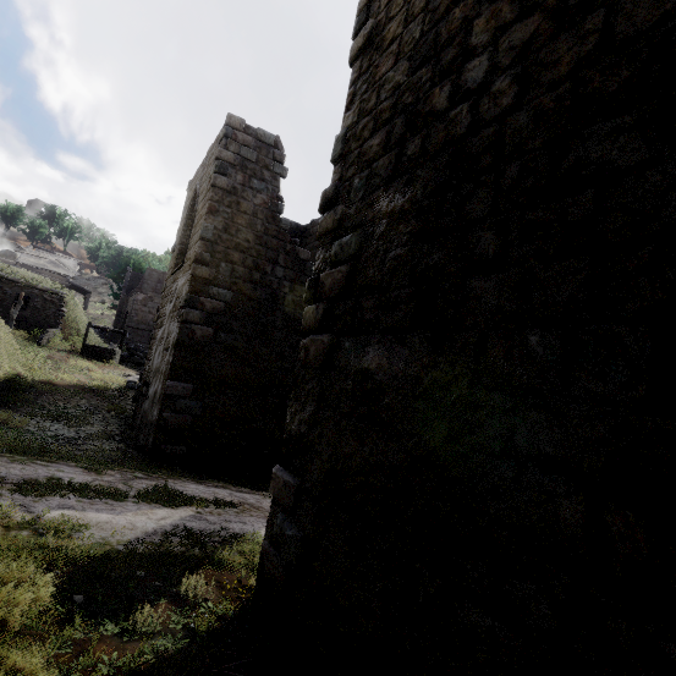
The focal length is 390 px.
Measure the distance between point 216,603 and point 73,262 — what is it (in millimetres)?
51624

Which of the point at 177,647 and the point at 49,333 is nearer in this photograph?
the point at 177,647

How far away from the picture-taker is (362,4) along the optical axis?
5.81 m

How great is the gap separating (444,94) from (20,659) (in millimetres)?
5919

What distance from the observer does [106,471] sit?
786cm

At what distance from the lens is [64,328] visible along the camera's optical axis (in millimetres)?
23896

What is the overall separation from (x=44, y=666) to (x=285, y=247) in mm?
11126

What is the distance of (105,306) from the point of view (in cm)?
7655

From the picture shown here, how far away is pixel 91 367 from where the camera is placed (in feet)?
65.1

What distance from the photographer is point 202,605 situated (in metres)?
4.64

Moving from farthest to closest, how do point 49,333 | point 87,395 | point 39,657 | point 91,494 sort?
point 49,333, point 87,395, point 91,494, point 39,657

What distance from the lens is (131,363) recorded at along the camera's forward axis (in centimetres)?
2507

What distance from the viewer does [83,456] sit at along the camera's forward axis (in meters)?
9.14

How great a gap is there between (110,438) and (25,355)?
886 centimetres

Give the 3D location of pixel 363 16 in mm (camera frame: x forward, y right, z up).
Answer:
(5620, 363, 4749)

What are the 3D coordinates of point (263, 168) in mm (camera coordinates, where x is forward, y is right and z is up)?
(12407, -2436, 5495)

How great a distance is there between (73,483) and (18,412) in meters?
7.17

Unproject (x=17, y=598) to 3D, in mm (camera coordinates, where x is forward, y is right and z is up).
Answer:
(3596, -2909, -2348)

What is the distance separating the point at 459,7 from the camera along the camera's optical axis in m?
3.73

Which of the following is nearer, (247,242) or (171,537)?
(171,537)

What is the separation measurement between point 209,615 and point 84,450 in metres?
7.31

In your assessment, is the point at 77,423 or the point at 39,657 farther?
the point at 77,423

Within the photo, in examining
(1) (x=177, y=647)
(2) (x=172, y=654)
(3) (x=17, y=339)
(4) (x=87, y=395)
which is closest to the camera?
(2) (x=172, y=654)
